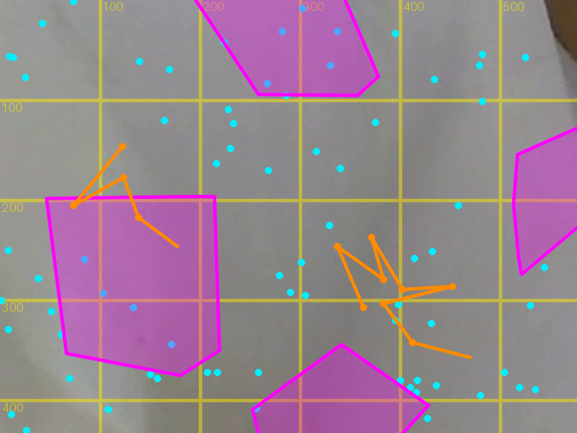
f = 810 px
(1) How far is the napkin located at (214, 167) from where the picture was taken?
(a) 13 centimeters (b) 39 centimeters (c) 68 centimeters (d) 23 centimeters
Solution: a
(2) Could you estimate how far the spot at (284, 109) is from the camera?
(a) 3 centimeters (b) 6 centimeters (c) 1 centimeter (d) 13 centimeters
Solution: d
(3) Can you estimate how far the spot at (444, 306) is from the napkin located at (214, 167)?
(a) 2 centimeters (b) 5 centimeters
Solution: b
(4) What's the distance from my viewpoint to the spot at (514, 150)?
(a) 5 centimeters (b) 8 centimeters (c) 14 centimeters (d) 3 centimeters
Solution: c
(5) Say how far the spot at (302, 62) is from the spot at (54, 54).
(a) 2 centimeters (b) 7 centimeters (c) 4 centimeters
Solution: c
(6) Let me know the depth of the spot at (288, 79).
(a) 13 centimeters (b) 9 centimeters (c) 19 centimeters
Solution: a
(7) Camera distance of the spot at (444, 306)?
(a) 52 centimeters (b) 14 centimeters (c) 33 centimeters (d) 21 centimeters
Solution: b
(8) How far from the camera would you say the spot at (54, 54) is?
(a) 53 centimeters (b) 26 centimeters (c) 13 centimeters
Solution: c
